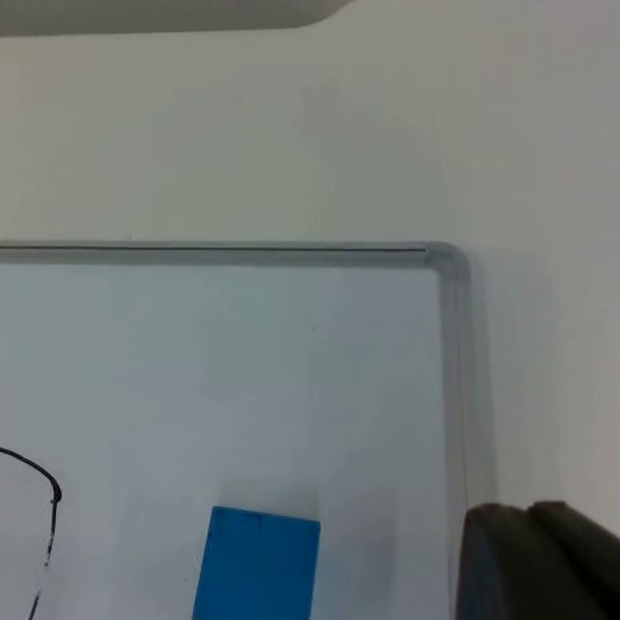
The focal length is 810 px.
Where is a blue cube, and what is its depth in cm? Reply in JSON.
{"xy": [260, 559], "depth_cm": 35.3}
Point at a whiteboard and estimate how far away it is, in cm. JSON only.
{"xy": [180, 389], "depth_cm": 45.2}
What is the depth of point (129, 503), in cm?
42.6
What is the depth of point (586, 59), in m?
0.525
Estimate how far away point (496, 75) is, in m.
0.528
